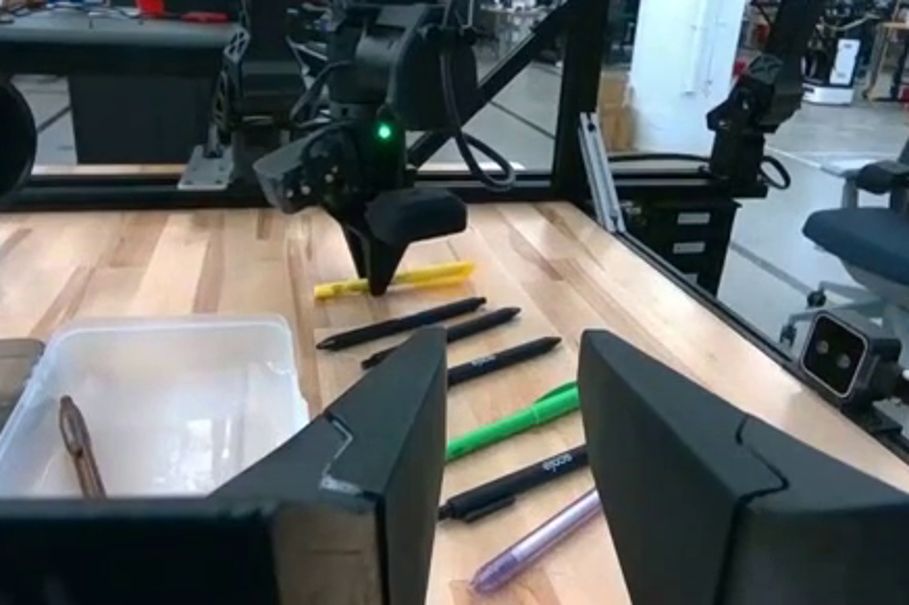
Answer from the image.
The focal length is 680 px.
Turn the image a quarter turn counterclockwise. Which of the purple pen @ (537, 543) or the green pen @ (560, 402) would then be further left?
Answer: the green pen
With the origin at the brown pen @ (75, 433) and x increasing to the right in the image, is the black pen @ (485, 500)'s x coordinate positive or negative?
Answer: positive
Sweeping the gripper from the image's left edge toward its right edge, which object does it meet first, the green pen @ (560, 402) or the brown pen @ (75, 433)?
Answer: the brown pen
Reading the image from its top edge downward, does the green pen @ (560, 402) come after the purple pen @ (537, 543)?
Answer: no
